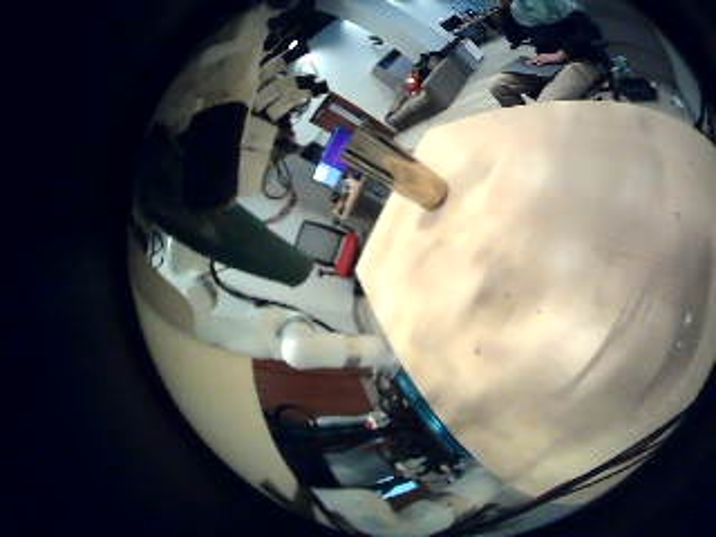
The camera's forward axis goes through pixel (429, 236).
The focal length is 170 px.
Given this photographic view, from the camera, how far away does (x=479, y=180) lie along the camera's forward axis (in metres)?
0.386

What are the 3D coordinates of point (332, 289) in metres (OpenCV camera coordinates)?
(-1.237, 0.673, 1.877)

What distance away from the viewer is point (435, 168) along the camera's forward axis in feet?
1.791

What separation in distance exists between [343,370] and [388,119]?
4.116m

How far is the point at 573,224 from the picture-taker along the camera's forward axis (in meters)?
0.210

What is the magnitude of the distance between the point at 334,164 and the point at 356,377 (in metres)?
2.231

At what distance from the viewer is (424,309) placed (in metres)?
0.371

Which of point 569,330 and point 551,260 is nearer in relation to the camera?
point 569,330

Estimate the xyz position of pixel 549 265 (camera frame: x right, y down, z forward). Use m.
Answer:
(0.182, 0.044, 0.222)

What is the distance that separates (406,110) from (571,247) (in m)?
3.316

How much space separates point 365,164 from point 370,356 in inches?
19.04

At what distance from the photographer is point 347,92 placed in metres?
2.519

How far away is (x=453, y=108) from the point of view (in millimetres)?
2087

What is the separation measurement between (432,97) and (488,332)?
114.49 inches

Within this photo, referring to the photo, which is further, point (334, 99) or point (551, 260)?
point (334, 99)

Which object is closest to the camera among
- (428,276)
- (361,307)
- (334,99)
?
(428,276)

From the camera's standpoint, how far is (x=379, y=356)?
1.287 ft

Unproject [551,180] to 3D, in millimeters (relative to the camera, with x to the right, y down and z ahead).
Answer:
(222, -103, 256)

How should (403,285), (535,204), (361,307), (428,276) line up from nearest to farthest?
(535,204)
(428,276)
(403,285)
(361,307)

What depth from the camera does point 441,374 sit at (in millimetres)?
273

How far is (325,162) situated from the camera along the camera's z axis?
160.7 centimetres

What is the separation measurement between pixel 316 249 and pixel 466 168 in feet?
6.042

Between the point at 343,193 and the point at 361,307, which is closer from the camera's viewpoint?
the point at 343,193
